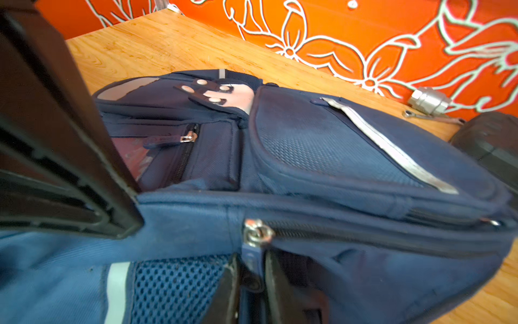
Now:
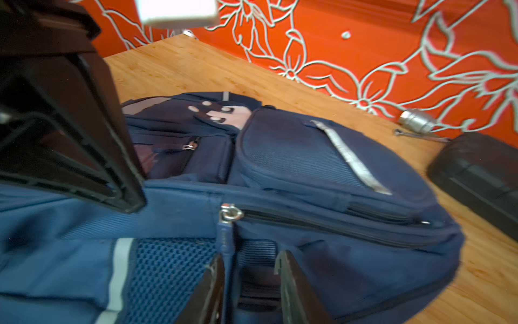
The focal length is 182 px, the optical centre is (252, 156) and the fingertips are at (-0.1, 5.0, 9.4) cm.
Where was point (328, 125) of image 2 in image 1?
[342, 103]
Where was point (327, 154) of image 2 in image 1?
[354, 138]
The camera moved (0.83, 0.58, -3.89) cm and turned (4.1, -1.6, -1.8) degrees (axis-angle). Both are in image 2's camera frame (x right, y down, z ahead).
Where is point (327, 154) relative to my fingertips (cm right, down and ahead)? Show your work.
Same point in image 1: (354, 138)
Lens distortion: small
With the camera's turn undone = (354, 138) rotated by (-4.1, 1.6, 1.8) degrees = (361, 154)
Disparity in x = 361 − 327 = 34 px
Pixels from centre = 361 − 252 = 109 px
Depth = (focal length × move right − pixels from centre × move ahead) ÷ disparity = (182 × 0.83 − 109 × (-3.89)) ÷ 34 = (151.06 − (-424.01)) ÷ 34 = 575.07 ÷ 34 = 16.9 cm
Right of the camera = (x − centre x) × depth ÷ focal length = (327 − 252) × 16.9 ÷ 182 = 7.0 cm
Down from the camera = (y − centre y) × depth ÷ focal length = (154 − 156) × 16.9 ÷ 182 = -0.2 cm
Offset = (right, down, depth) − fingertips = (7.0, -0.2, 16.9) − (-0.1, 5.0, 9.4) = (7.1, -5.2, 7.5) cm
Between the fingers? no
